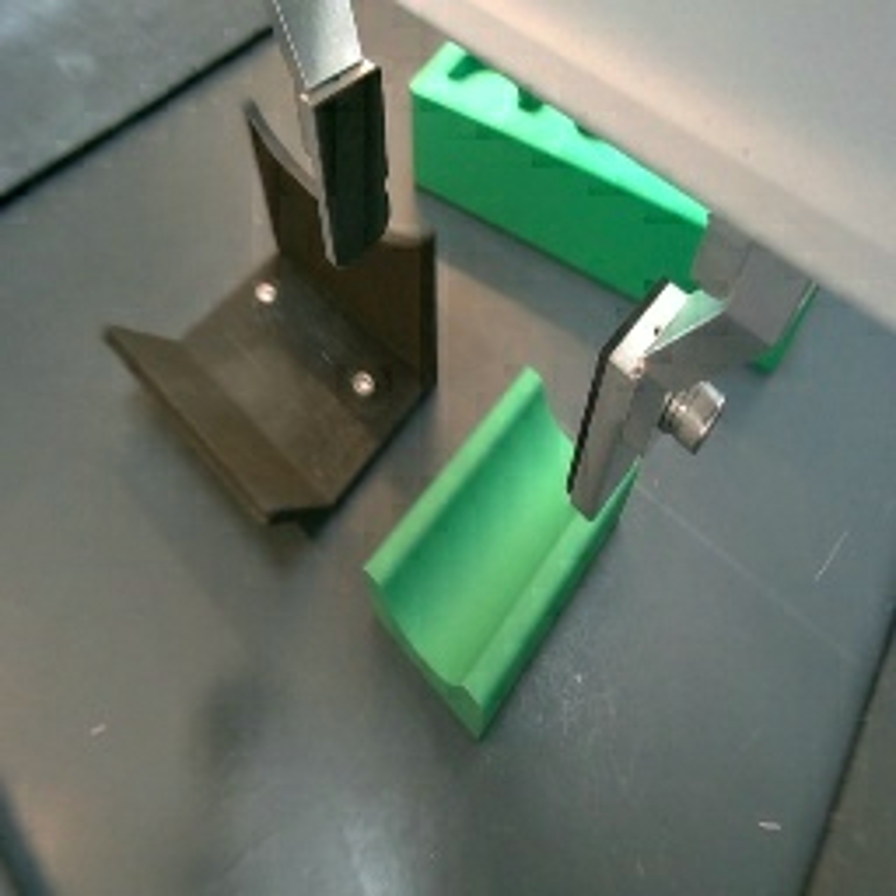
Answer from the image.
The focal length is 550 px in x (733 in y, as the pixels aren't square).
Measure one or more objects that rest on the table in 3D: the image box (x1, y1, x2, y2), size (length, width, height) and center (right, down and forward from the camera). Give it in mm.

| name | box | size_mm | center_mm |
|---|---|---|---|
| green grooved block | [364, 371, 637, 738] | [100, 61, 35] | [23, 31, 225] |

